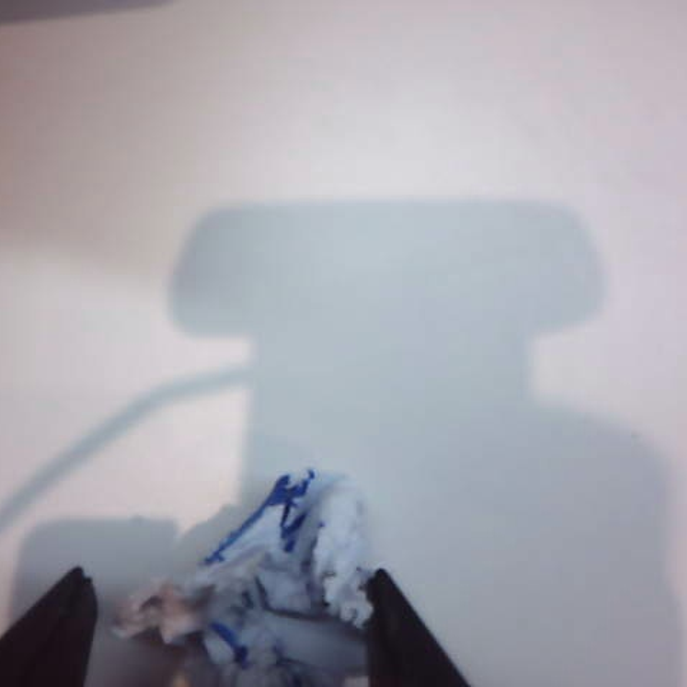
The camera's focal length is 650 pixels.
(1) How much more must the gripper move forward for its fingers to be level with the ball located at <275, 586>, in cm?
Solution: About 1.0 centimetres, forward only.
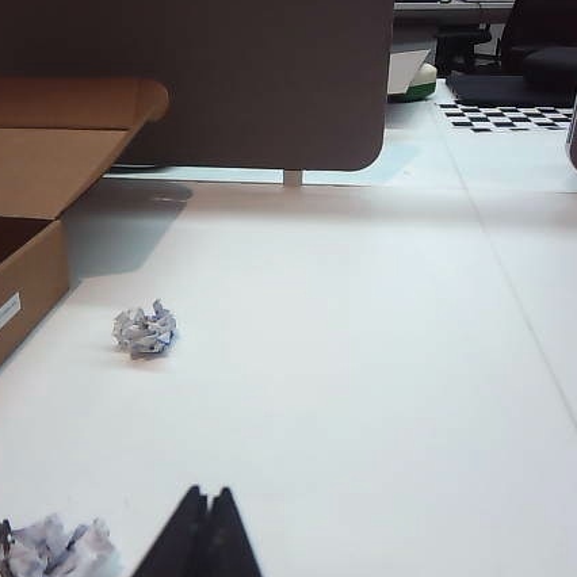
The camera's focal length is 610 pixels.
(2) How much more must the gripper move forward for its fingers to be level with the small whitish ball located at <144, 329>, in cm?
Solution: About 26.6 centimetres, forward only.
